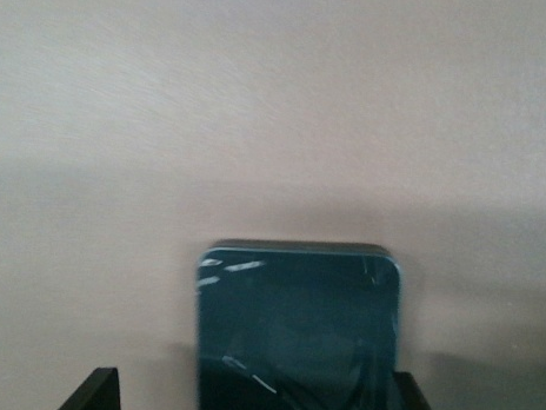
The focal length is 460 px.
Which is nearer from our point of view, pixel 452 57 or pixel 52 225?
pixel 452 57

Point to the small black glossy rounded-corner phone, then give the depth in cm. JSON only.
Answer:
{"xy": [299, 351], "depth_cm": 16.8}

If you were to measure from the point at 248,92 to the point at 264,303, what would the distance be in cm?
7.9

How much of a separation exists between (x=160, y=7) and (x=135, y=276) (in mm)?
104

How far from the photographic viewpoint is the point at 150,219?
18.2 cm

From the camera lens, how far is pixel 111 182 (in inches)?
7.17

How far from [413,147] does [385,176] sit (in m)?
0.015

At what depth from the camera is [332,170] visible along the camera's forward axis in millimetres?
172

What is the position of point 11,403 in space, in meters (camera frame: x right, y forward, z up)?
(-0.112, 0.195, -0.085)

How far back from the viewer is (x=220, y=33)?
17.3cm

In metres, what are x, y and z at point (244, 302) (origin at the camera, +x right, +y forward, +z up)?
(-0.011, 0.168, -0.036)

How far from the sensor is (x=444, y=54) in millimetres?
164

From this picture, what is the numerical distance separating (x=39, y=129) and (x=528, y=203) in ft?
0.626

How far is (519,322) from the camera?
16.9 centimetres

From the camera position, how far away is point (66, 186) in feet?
0.605

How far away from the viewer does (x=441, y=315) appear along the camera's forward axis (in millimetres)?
172

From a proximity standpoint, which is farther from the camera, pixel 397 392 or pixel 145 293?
pixel 145 293

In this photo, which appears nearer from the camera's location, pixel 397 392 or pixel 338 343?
pixel 397 392
